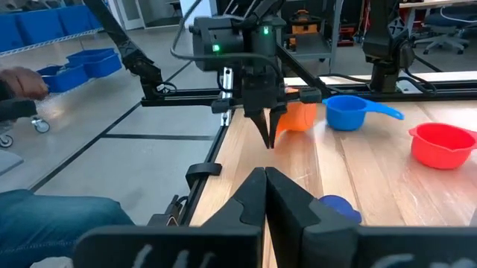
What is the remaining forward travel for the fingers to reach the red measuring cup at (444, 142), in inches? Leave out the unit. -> 10.0
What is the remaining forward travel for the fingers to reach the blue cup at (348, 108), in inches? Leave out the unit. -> 15.1
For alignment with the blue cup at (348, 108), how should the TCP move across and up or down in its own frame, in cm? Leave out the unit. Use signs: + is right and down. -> +21.0, +6.5
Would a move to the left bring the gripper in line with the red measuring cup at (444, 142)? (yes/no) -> no
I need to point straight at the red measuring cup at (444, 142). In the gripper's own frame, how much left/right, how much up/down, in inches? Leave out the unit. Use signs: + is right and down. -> +12.2, +3.4
